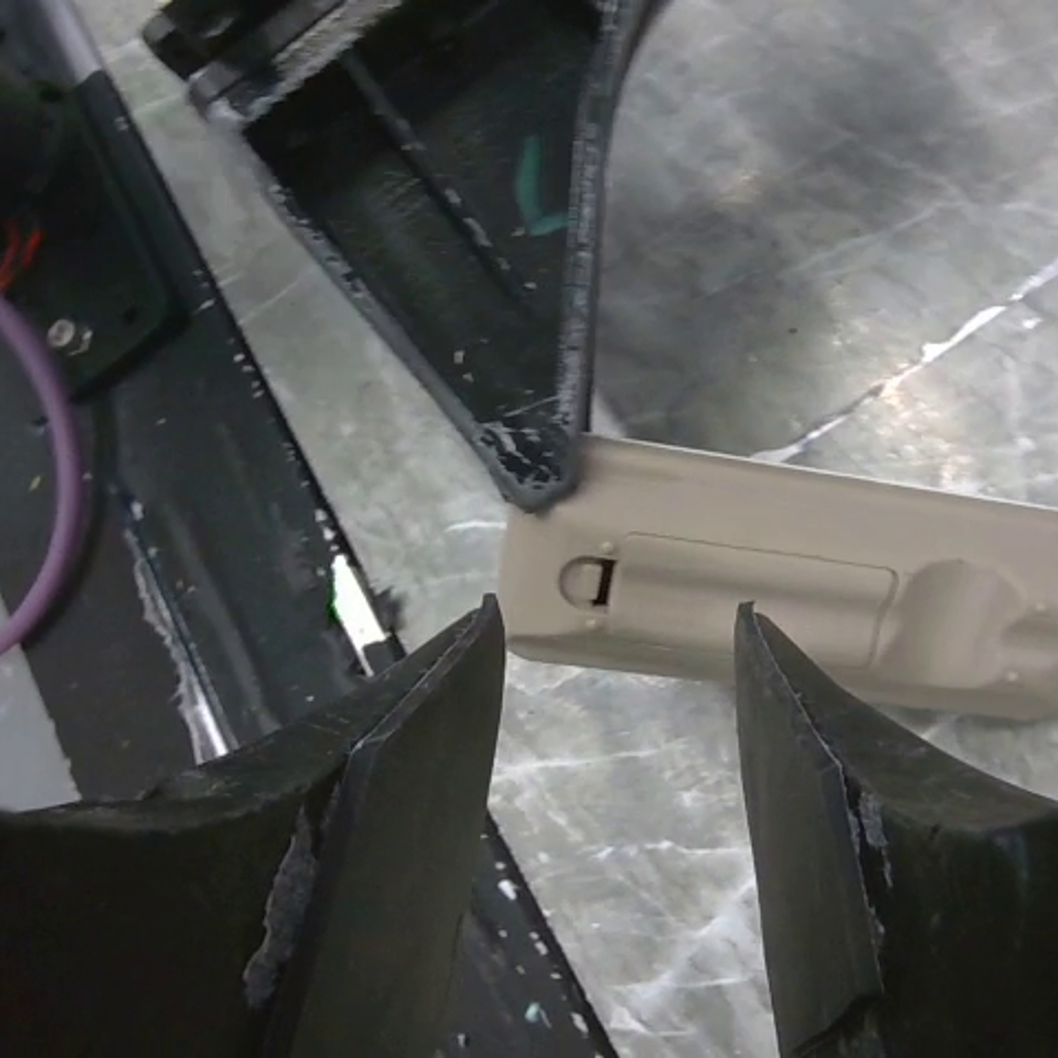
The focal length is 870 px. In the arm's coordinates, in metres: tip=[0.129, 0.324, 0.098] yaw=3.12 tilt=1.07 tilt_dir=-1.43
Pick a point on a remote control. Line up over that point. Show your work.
Remote control: at (807, 591)
Going straight down, the gripper lands at: (658, 637)
Offset right in the image ≈ 0.028 m
Offset up in the image ≈ 0.010 m
Image right, in the arm's axes = (cos(yaw), sin(yaw)) = (cos(3.12), sin(3.12)) = (-1.000, 0.022)
Image up, in the arm's axes = (-sin(yaw), cos(yaw)) = (-0.022, -1.000)
Move = offset right · image right + offset up · image up = 0.028 · (-1.000, 0.022) + 0.010 · (-0.022, -1.000) = (-0.028, -0.009) m
Goal = tip + move = (0.129, 0.324) + (-0.028, -0.009) = (0.101, 0.315) m
Length of the move = √((-0.028)² + (-0.009)²) = 0.029 m
Lined up already (within 0.02 m)? 0.029 ≥ 0.02, so no
